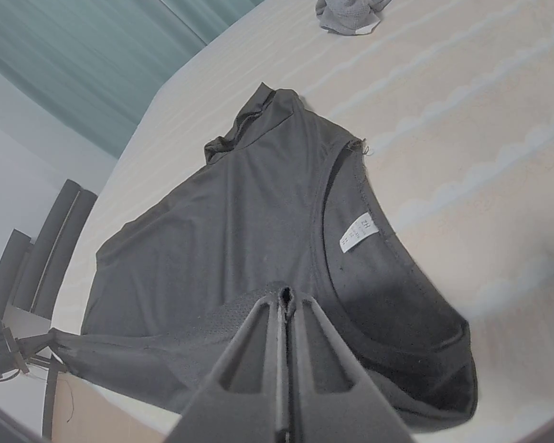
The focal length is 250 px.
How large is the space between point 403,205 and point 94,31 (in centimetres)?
211.1

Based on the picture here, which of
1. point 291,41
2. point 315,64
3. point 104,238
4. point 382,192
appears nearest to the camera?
point 382,192

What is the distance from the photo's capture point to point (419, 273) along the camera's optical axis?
151 millimetres

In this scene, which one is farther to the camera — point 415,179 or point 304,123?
point 304,123

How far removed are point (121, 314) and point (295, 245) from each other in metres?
0.328

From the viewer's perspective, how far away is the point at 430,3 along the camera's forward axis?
8.87 inches

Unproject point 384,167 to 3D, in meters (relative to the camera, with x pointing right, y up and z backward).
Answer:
(0.093, 0.044, -0.199)

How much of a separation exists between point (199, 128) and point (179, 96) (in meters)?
0.421

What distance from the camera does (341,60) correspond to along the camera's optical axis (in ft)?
0.957

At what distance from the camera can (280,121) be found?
1.015ft

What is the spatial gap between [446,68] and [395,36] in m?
0.108

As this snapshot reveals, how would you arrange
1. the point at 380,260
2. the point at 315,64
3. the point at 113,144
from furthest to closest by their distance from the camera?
the point at 113,144 > the point at 315,64 > the point at 380,260

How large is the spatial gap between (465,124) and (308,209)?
0.514ft

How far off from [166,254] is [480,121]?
40.2cm

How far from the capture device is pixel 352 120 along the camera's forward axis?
0.786 ft

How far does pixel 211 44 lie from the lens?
3.229ft

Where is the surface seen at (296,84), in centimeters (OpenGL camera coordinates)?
(3.0, 20.4, -33.3)

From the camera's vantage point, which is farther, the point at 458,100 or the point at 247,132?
the point at 247,132

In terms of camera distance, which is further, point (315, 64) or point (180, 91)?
point (180, 91)

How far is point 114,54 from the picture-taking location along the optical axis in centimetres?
132.3

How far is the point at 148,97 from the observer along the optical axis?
1.679 m

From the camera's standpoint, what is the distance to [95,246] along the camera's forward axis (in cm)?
62.4

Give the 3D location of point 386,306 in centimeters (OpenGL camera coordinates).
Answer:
(7.1, -5.8, -15.5)
